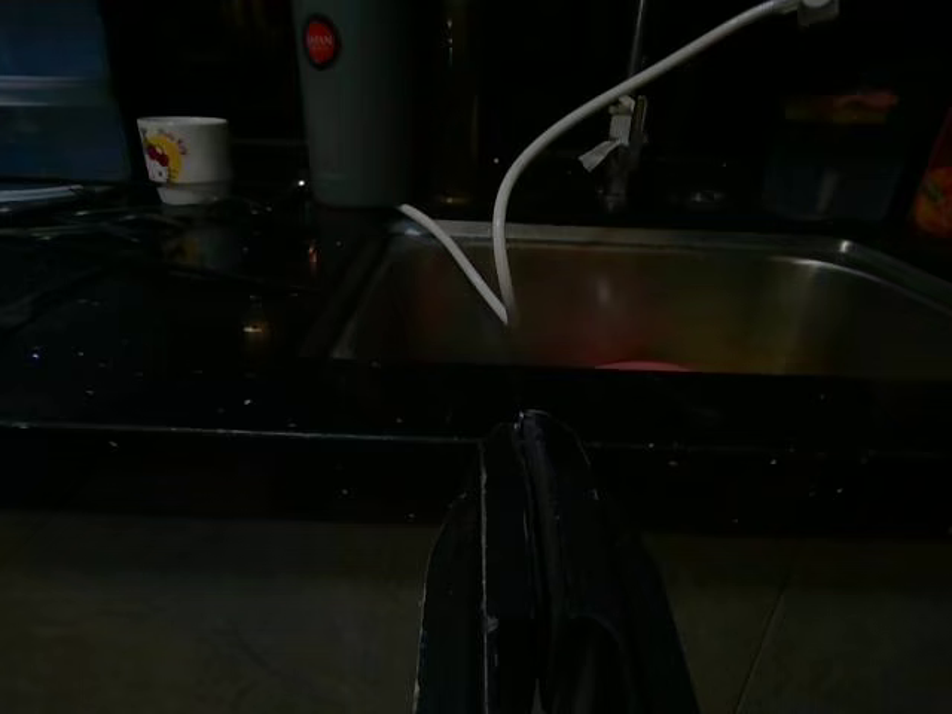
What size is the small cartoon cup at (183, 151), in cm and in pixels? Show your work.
True span ≈ 8.7 cm
Edges: (181, 116), (188, 202)
Span in pixels = √((188 - 181)² + (202 - 116)²) = 86 px
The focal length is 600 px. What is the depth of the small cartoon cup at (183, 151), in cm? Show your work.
Depth = focal length · true span / span in pixels = 600 · 8.7 / 86 = 60.7 cm
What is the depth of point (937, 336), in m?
0.534
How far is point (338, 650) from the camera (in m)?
0.339
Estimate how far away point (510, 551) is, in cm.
7.4
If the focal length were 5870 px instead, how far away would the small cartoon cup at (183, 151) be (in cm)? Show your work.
Depth = focal length · true span / span in pixels = 5870 · 8.7 / 86 = 593.8 cm
